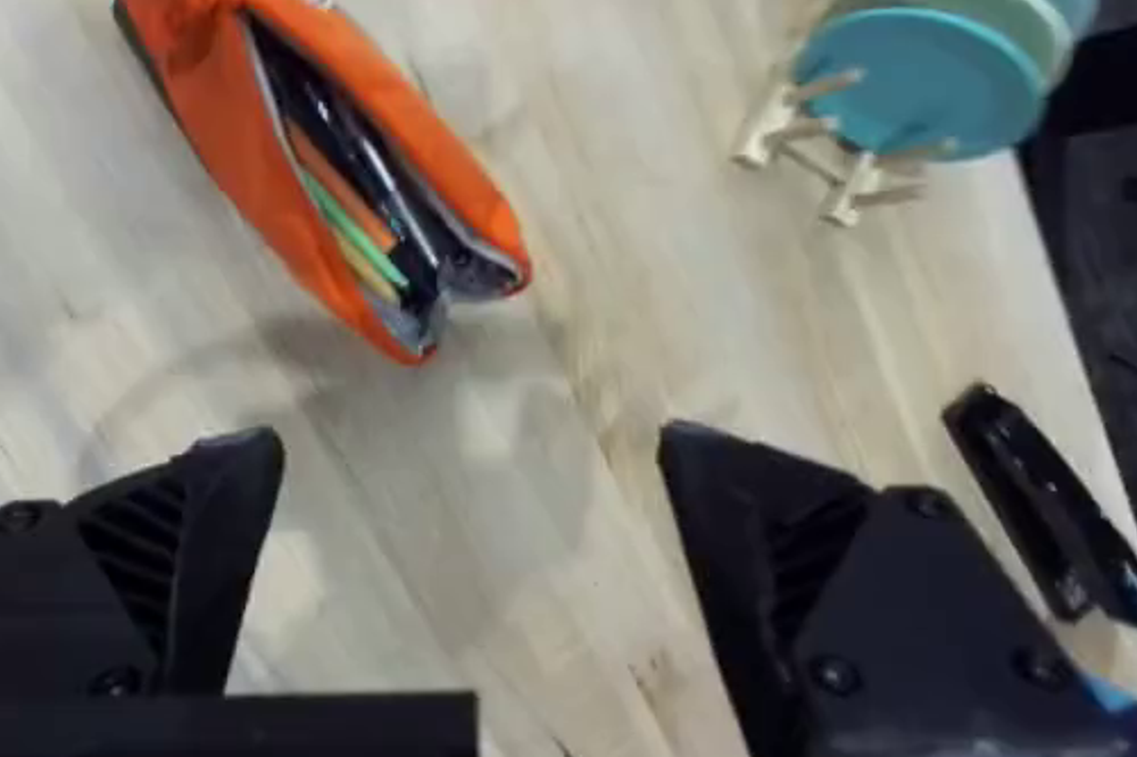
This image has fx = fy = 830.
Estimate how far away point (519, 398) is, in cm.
46.7
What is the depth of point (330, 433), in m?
0.448
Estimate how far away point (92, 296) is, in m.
0.415
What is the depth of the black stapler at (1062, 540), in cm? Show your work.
Physical size ≈ 17.1 cm
Edges: (959, 398), (1122, 622)
Size in the image = √((1122 - 959)² + (622 - 398)²) = 277 px
Depth = focal length × physical size / size in the image = 830 × 17.1 / 277 = 51.2 cm
